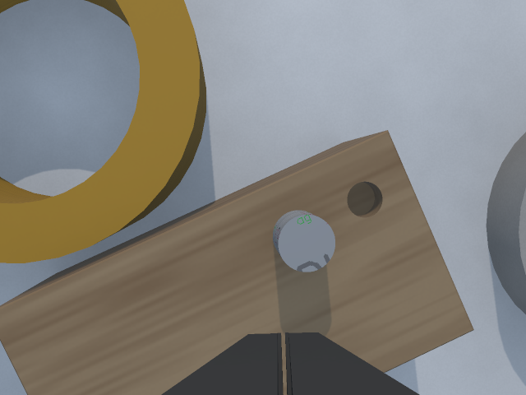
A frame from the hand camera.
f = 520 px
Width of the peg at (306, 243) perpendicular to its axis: 15 mm
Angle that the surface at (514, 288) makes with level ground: 90 deg
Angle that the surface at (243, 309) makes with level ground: 0 deg
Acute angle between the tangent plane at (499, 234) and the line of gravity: 0 deg
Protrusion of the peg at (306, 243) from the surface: 16 mm
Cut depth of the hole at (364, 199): 8 mm
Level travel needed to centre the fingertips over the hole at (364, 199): 40 mm
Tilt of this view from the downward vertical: 5 deg
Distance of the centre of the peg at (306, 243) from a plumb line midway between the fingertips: 20 mm
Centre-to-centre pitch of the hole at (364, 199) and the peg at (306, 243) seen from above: 22 mm
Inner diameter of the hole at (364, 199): 10 mm
